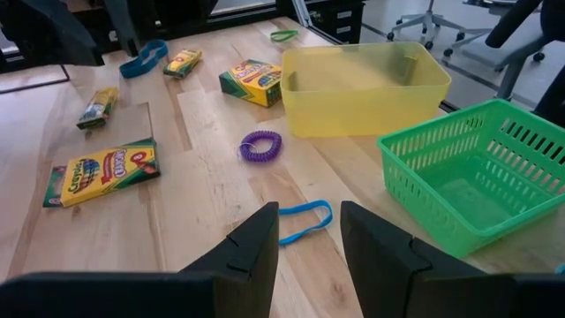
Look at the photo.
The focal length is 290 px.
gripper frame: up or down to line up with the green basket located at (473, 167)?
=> Move down.
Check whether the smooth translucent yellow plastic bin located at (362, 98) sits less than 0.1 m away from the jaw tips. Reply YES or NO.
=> NO
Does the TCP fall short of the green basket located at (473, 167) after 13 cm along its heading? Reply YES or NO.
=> YES
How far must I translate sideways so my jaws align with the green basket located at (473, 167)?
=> Probably 18.9 cm to the right.
